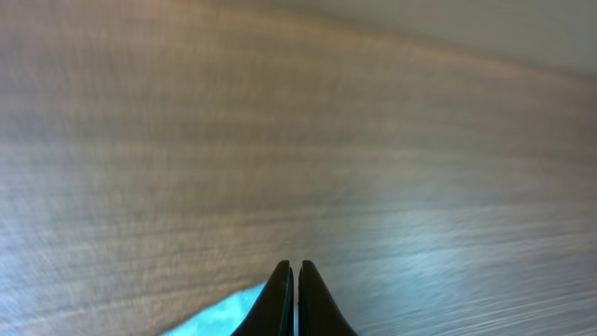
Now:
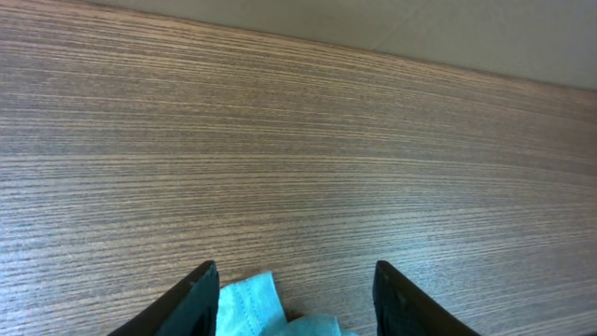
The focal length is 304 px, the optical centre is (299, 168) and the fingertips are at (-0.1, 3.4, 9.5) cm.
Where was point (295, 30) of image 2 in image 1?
[302, 9]
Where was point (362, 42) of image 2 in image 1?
[374, 22]
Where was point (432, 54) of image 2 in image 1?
[434, 35]
